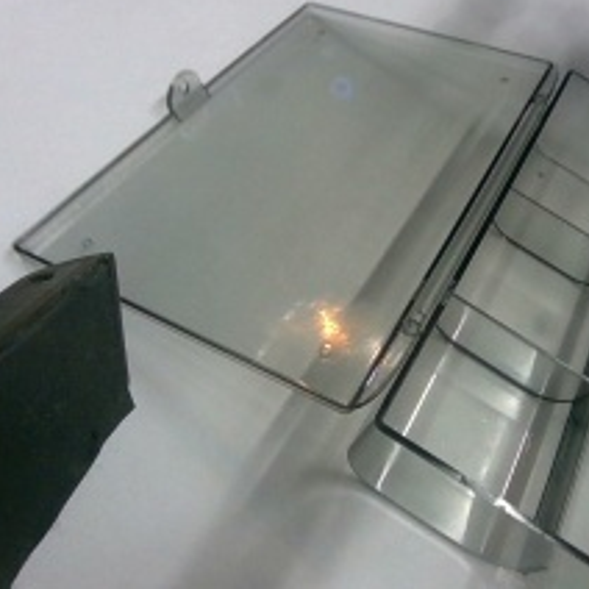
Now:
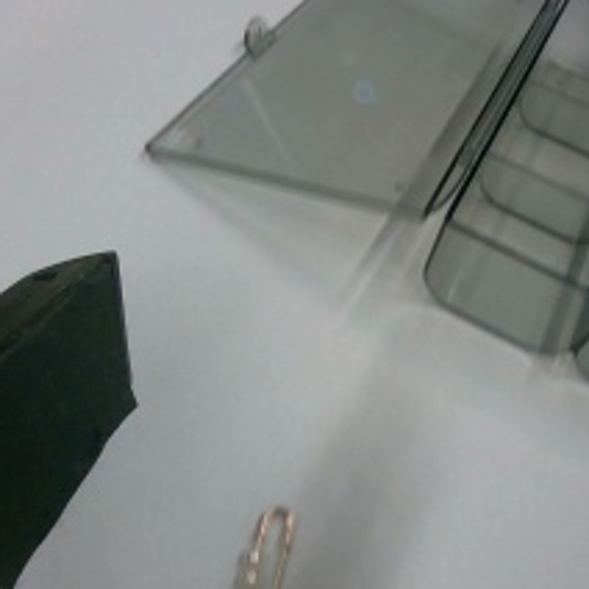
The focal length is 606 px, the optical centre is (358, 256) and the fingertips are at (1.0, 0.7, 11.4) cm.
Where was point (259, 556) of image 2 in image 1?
out of view
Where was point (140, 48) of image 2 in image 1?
[32, 99]
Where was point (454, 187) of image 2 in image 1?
[392, 370]
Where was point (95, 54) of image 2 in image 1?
out of view
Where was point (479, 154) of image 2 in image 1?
[434, 310]
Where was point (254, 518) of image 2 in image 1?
out of view
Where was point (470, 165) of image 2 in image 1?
[418, 335]
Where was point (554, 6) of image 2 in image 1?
[546, 97]
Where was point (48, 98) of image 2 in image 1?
out of view
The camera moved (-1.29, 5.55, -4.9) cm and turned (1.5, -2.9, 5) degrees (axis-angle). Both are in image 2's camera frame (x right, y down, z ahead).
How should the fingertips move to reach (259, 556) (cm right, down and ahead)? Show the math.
Match in image 1: out of view, so can't triangulate
Depth ≈ 17.3 cm
Right of the camera = (x - centre x) × depth / focal length = (259 - 358) × 17.3 / 606 = -2.8 cm
Down from the camera = (y - centre y) × depth / focal length = (556 - 256) × 17.3 / 606 = 8.6 cm
From the fingertips = (right, down, depth) - fingertips = (-2.8, 8.6, 17.3) - (1.0, 0.7, 11.4) = (-3.8, 7.9, 5.9) cm
Between the fingers? no
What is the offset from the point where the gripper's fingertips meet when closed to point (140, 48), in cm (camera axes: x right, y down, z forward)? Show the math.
Match in image 1: (32, 99)
Lens distortion: small
With the camera's turn undone = (32, 99) rotated by (-1.5, 2.9, -5) degrees = (61, 146)
Disparity in y = 146 - 48 = 98 px
Pixels from centre = 146 - 256 = -110 px
Depth = (focal length × move down - pixels from centre × move ahead) / disparity = (606 × 5.55 - (-110) × (-4.9)) / 98 = (3363.3 - 539) / 98 = 2824.3 / 98 = 28.8 cm
Right of the camera ≈ -10.5 cm
Down from the camera ≈ -10.0 cm
From the fingertips = (right, down, depth) - fingertips = (-10.5, -10.0, 28.8) - (1.0, 0.7, 11.4) = (-11.5, -10.7, 17.4) cm
Between the fingers? no
